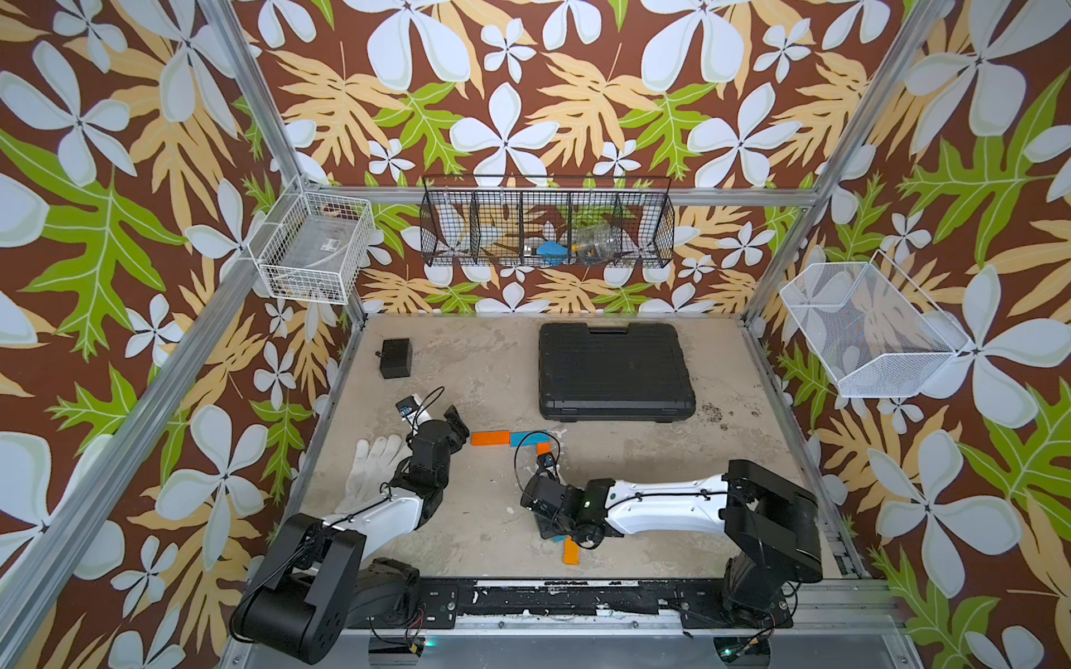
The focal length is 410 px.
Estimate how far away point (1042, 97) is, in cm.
54.6
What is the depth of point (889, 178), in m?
0.789
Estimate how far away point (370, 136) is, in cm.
86.5
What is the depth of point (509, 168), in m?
0.918
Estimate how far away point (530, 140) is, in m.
0.856
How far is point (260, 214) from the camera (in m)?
0.808
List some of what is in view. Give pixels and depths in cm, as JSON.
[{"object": "black wire basket", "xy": [474, 220], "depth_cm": 97.8}, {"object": "blue object in basket", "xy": [553, 252], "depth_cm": 96.4}, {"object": "black plastic tool case", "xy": [636, 371], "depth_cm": 100.8}, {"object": "black base rail", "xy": [696, 606], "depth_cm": 75.3}, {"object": "white wire basket", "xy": [309, 253], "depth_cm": 86.1}, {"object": "white mesh basket", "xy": [874, 334], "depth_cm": 81.2}]
